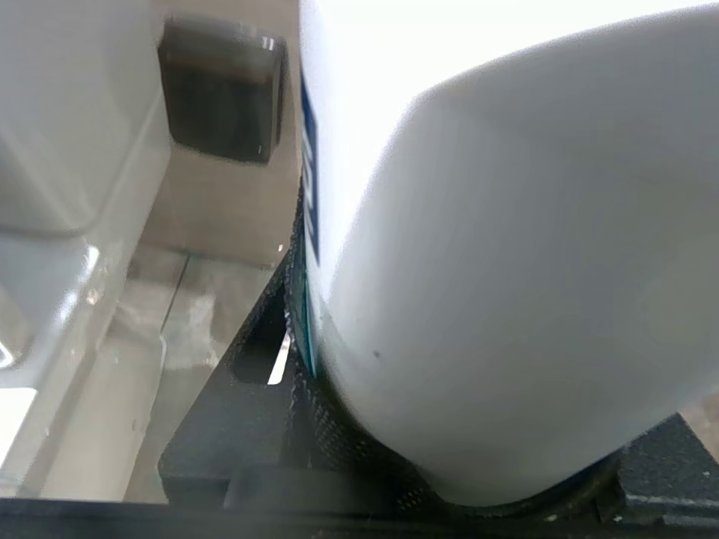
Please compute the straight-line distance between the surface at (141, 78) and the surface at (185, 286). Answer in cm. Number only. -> 48.1
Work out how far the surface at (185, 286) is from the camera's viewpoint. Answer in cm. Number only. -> 78.0
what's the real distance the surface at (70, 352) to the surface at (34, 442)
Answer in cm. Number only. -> 5.3
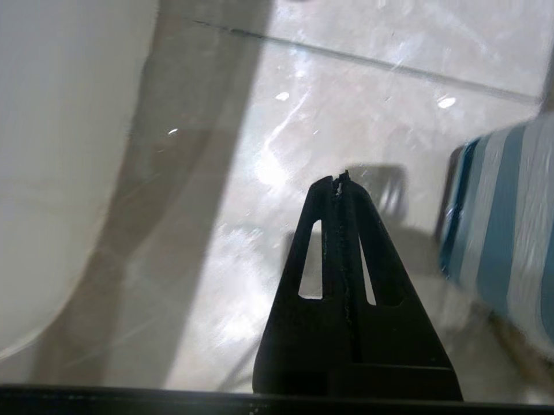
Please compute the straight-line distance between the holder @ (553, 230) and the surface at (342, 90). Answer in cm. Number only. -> 18.7
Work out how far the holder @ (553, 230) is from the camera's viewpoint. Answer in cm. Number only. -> 14.0
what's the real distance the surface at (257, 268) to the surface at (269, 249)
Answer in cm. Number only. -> 1.8
